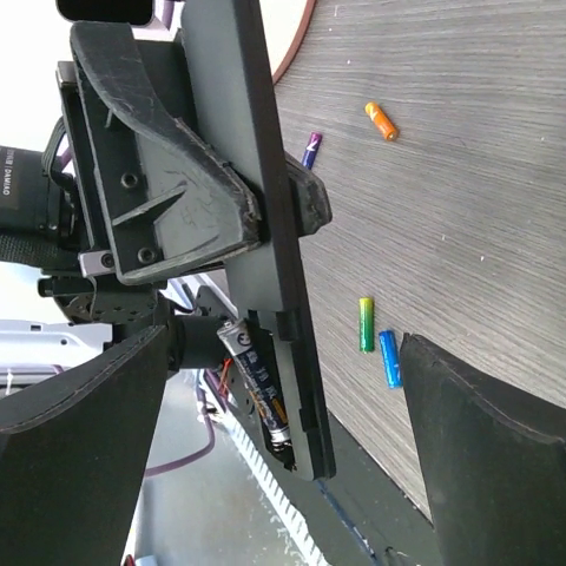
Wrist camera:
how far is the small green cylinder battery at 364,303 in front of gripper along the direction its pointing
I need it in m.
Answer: ~0.140 metres
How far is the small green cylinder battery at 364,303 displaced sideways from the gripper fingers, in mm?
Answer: right by 60 millimetres
